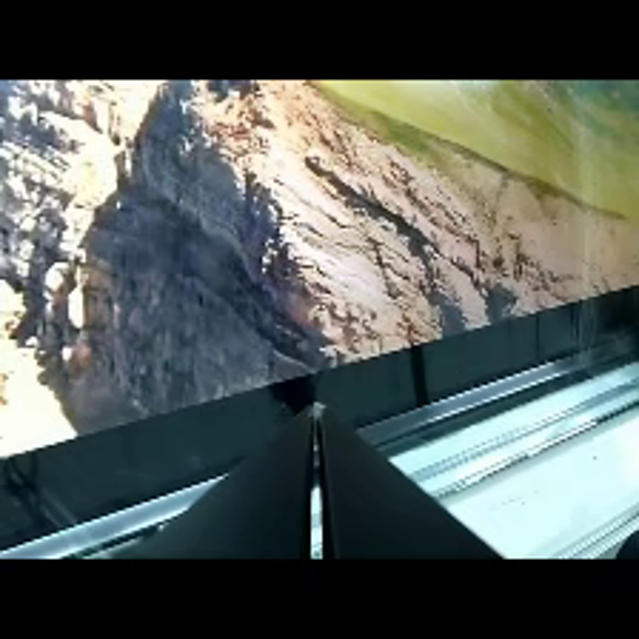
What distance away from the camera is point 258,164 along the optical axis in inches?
13.35

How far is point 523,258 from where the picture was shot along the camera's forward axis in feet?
1.49

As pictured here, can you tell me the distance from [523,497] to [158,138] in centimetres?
34.2

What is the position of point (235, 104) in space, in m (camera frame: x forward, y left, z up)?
(0.333, 0.030, 0.110)

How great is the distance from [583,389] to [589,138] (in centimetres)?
18.3

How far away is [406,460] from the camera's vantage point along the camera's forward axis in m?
0.42

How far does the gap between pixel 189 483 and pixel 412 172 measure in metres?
0.22

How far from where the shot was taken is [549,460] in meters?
0.49

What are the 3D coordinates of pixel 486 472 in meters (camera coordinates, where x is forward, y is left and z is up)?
(0.454, -0.125, -0.094)

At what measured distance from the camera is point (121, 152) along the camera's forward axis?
30.0 cm

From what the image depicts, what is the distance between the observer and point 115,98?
304 mm

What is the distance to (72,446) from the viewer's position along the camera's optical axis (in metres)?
0.30

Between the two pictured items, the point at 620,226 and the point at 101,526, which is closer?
the point at 101,526

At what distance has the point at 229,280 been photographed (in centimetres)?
33.2

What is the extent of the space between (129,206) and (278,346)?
0.10 meters

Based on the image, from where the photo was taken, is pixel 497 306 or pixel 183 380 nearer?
pixel 183 380

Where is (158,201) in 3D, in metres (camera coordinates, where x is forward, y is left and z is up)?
(0.309, 0.063, 0.058)

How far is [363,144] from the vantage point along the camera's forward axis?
379 millimetres

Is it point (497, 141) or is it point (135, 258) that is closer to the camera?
point (135, 258)

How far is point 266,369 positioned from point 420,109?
0.18 m

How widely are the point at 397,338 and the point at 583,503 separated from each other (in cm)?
23.3
